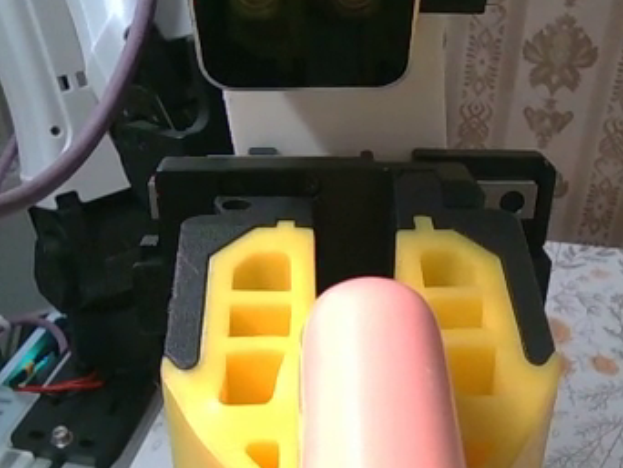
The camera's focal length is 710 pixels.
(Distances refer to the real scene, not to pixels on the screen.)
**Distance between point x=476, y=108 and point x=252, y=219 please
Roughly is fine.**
Around 61 centimeters

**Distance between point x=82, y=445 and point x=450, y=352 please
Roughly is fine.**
Around 39 centimeters

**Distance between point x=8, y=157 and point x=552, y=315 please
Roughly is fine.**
Around 42 centimeters

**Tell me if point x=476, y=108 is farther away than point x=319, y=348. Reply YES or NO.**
YES

